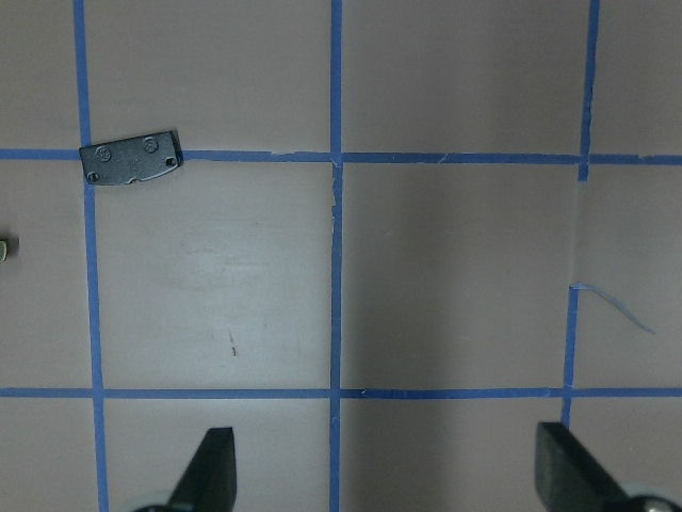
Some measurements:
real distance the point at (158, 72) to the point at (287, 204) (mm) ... 172
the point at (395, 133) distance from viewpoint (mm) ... 476
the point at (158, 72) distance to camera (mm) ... 464
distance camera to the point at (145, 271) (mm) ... 487
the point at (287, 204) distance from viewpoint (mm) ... 482
